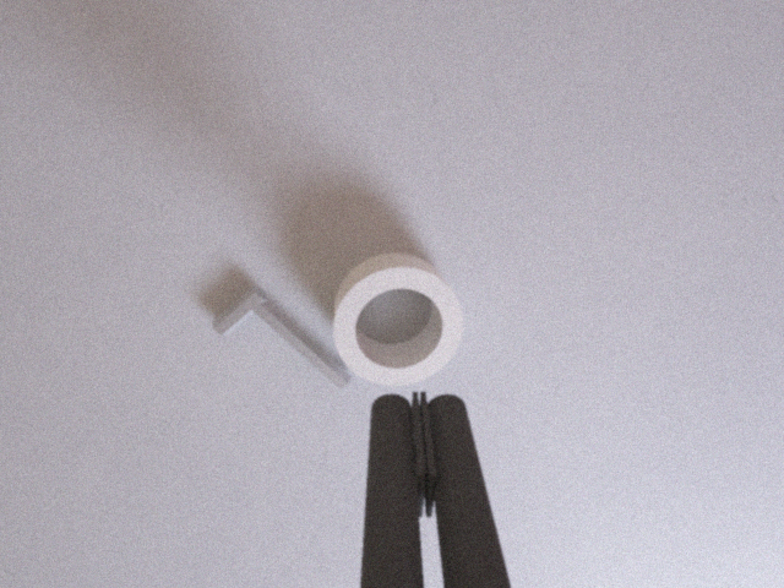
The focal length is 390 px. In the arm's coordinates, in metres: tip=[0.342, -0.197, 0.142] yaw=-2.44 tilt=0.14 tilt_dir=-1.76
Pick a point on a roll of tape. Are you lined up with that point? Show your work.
Roll of tape: at (408, 353)
Where the gripper would land: (397, 339)
Error right in the image ≈ 0.003 m
Error up in the image ≈ -0.001 m
Image right, in the arm's axes = (cos(yaw), sin(yaw)) = (cos(-2.44), sin(-2.44)) = (-0.764, -0.645)
Image up, in the arm's axes = (-sin(yaw), cos(yaw)) = (0.645, -0.764)
Move = error right × image right + error up × image up = 0.003 × (-0.764, -0.645) + (-0.001) × (0.645, -0.764) = (-0.003, -0.001) m
Goal = tip + move = (0.342, -0.197) + (-0.003, -0.001) = (0.339, -0.198) m
Distance to move = √((-0.003)² + (-0.001)²) = 0.003 m
Lined up (within 0.02 m)? 0.003 < 0.02, so yes
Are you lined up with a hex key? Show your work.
Hex key: at (284, 327)
Where the gripper would land: (397, 339)
Error right in the image ≈ -0.044 m
Error up in the image ≈ 0.010 m
Image right, in the arm's axes = (cos(yaw), sin(yaw)) = (cos(-2.44), sin(-2.44)) = (-0.764, -0.645)
Image up, in the arm's axes = (-sin(yaw), cos(yaw)) = (0.645, -0.764)
Move = error right × image right + error up × image up = -0.044 × (-0.764, -0.645) + 0.010 × (0.645, -0.764) = (0.040, 0.021) m
Goal = tip + move = (0.342, -0.197) + (0.040, 0.021) = (0.382, -0.176) m
Distance to move = √(0.040² + 0.021²) = 0.045 m
Lined up (within 0.02 m)? 0.045 ≥ 0.02, so no
